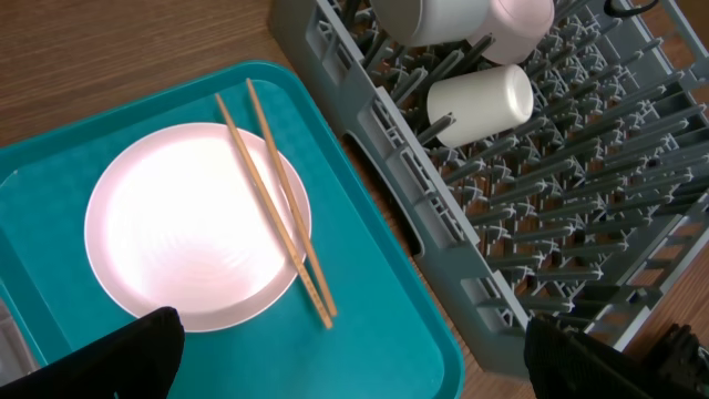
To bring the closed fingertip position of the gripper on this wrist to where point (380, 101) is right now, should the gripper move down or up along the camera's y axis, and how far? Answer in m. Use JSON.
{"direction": "up", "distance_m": 0.119}

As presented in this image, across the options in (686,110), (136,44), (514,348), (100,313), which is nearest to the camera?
(100,313)

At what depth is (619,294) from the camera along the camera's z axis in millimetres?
395

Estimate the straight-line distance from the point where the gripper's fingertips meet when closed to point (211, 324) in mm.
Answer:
257

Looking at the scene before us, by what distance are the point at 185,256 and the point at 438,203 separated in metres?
0.235

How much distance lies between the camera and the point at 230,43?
0.389m

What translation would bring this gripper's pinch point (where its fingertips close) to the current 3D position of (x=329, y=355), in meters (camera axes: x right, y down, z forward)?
(-0.024, 0.115, 0.250)

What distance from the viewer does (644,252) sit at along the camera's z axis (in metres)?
0.433

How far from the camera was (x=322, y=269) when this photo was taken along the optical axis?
1.186ft

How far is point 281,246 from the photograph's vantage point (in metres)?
0.349

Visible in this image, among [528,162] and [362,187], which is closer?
[362,187]

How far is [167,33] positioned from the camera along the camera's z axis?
1.210ft

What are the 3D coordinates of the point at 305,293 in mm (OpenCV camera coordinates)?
(-49, 90, 350)

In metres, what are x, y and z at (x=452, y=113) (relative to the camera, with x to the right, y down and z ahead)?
(0.096, -0.086, 0.359)

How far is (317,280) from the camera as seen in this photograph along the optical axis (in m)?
0.329

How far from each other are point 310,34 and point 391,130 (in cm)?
12.4

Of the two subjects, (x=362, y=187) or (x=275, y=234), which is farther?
(x=362, y=187)

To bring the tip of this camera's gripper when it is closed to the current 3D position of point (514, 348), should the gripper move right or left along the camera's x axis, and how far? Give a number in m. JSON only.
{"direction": "right", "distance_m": 0.149}

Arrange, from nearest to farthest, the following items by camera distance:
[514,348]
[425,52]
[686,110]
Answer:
[514,348], [425,52], [686,110]

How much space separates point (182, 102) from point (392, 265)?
0.884 feet

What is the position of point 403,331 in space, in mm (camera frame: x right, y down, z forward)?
(50, 137, 374)

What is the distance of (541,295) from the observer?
0.437m

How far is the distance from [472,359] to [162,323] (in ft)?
1.265

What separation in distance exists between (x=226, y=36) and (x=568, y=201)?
1.509 ft

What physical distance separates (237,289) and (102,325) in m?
0.109

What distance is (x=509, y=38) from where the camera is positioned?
400mm

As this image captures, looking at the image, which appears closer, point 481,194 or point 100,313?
point 100,313
